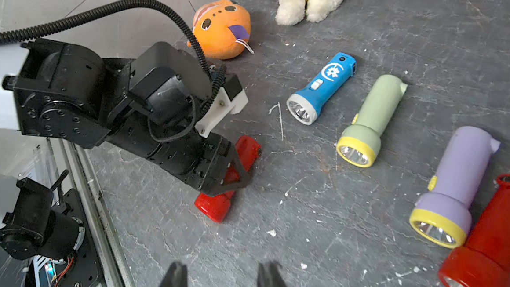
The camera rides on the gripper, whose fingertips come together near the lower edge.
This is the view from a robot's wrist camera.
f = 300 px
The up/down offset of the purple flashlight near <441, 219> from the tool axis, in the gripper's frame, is 13 cm down.
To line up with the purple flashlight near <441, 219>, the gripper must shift right.
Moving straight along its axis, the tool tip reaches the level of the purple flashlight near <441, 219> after 15 cm.
